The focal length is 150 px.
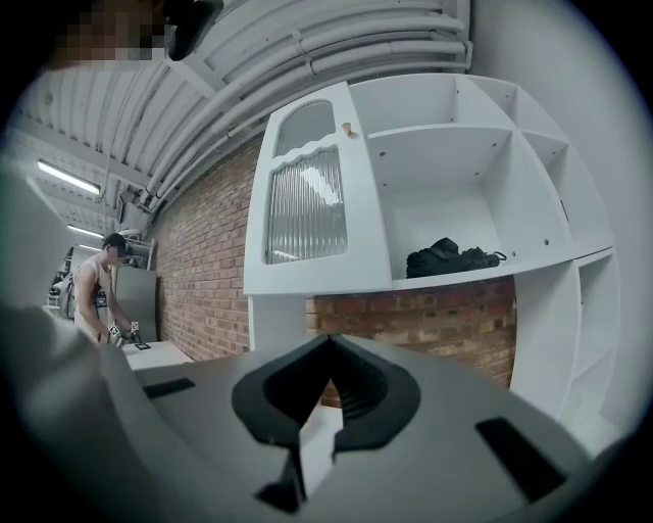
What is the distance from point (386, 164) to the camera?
1.186 ft

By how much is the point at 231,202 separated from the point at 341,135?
95.0 centimetres

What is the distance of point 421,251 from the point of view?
1.221 ft

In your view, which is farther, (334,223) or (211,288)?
(211,288)

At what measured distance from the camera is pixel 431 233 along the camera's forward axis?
42.4 cm

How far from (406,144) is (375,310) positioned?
0.494 m

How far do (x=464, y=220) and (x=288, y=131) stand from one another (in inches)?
23.99

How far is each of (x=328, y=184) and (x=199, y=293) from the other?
1.168 m

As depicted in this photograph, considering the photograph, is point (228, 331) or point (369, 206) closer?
point (369, 206)

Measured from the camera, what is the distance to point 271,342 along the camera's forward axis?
34.4cm

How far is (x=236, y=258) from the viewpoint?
79.2 cm

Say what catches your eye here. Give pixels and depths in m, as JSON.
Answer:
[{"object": "small knob", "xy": [347, 129], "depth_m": 0.267}, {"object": "white cabinet door", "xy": [305, 209], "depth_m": 0.297}]

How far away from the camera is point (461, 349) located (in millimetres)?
382

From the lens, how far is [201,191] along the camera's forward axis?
1175 mm

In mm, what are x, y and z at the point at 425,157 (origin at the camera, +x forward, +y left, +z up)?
(321, -250, 263)

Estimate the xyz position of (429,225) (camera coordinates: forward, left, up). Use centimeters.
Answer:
(43.0, -31.0, 10.5)

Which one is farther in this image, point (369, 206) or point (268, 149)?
point (268, 149)

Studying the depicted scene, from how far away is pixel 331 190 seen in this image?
0.282 meters
